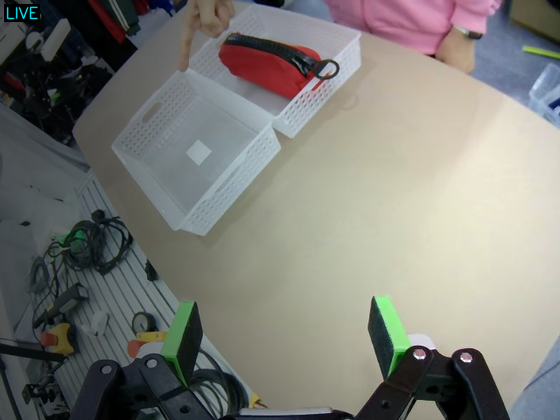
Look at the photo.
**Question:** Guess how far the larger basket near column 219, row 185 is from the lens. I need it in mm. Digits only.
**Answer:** 438

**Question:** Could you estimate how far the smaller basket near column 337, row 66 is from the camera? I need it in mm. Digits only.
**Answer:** 432

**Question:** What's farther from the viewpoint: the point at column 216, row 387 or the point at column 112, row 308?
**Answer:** point at column 112, row 308

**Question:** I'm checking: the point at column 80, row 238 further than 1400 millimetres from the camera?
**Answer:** No

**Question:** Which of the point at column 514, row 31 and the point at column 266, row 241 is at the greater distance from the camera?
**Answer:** point at column 514, row 31

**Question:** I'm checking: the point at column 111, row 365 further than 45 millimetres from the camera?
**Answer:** Yes

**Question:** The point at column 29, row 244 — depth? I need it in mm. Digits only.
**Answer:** 1610

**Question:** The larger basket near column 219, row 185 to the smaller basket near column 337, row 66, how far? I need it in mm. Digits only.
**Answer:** 246

